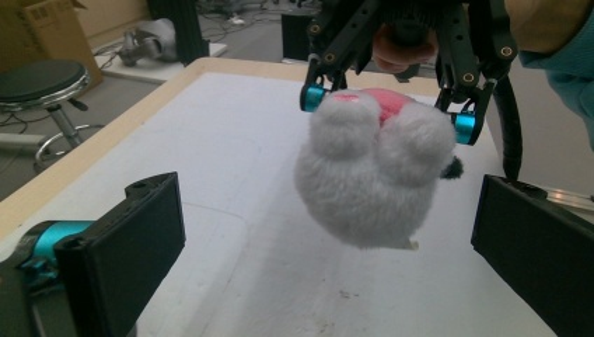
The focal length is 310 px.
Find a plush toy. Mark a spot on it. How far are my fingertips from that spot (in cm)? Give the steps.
Where the fingertips would meet: at (323, 188), depth ≈ 11.4 cm
Plush toy: at (376, 156), depth ≈ 9.5 cm
Ahead = object depth − fingertip depth = 9.5 − 11.4 = -1.9 cm
Right of the fingertips ≈ 1.5 cm
Down from the fingertips ≈ -1.1 cm
Total distance = √(ahead² + right² + down²) = √((-1.9)² + 1.5² + (-1.1)²) = 2.7 cm
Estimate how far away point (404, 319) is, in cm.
24.1
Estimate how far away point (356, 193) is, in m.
0.10
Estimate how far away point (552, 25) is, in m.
0.22
